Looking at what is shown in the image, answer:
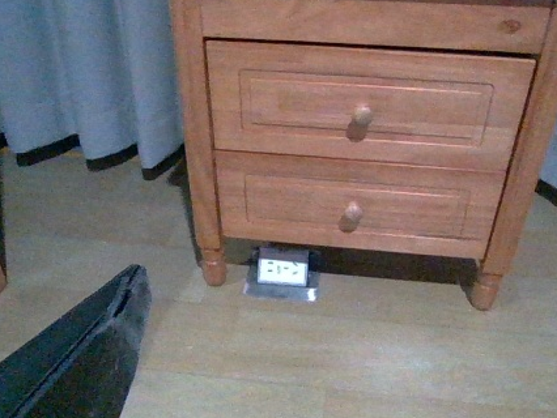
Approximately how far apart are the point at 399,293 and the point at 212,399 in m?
0.322

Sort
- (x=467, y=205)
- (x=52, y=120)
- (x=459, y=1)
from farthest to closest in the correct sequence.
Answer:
(x=52, y=120) → (x=467, y=205) → (x=459, y=1)

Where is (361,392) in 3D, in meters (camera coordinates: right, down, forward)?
(0.106, 0.233, 0.672)

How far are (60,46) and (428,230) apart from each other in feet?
2.375

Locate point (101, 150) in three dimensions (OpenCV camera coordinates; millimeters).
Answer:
(-346, -115, 1037)

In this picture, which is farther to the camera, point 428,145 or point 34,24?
point 34,24

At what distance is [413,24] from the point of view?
501 millimetres

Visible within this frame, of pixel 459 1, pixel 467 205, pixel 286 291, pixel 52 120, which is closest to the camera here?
pixel 459 1

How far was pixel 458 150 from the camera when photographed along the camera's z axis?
57.8 cm

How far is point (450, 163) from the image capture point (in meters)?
0.590

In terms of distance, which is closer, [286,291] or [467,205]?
[467,205]

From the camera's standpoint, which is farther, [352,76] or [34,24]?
[34,24]

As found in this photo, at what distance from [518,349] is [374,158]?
0.356m

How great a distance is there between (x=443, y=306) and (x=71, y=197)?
2.406 feet

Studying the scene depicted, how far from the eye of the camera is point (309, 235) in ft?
2.207

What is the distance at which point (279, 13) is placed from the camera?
0.515 m

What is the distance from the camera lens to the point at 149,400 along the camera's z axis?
26.44 inches

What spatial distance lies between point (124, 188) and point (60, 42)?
0.307 metres

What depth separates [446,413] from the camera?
64.4 cm

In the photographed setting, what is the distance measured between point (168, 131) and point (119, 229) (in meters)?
0.204

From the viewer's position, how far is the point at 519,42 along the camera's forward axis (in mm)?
497

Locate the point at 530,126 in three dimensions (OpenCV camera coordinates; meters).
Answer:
(0.272, -0.090, 0.545)

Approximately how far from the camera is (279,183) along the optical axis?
645mm
